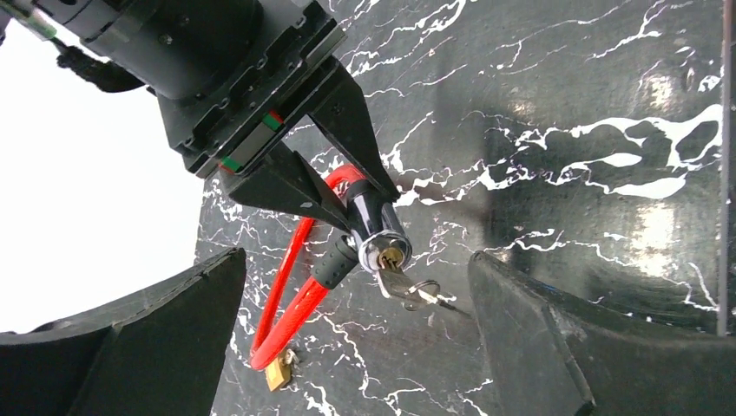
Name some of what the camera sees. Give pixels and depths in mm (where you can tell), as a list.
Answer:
- tiny pale silvery metal key (392,279): 162 mm
- shiny chrome lock cylinder (375,227): 170 mm
- small wire ring (425,295)

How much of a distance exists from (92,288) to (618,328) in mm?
718

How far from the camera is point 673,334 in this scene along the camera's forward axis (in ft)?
0.208

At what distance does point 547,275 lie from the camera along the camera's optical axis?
198 mm

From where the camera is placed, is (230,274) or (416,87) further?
(416,87)

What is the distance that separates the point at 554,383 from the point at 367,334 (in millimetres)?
227

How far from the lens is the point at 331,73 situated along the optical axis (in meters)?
0.139

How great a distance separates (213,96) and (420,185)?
0.553 feet

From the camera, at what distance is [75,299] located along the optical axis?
580 millimetres

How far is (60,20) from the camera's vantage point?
0.383 feet

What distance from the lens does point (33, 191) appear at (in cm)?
54.7

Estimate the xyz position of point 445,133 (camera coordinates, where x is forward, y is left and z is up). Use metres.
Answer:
(0.264, -0.059, 0.055)

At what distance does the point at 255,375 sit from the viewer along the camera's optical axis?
1.438ft

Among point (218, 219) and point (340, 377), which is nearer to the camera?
point (340, 377)

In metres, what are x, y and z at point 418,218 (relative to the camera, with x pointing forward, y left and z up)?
(0.273, -0.042, -0.005)

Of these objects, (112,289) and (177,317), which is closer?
(177,317)

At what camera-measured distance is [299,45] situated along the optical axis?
0.443 feet

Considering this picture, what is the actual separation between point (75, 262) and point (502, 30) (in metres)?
0.667
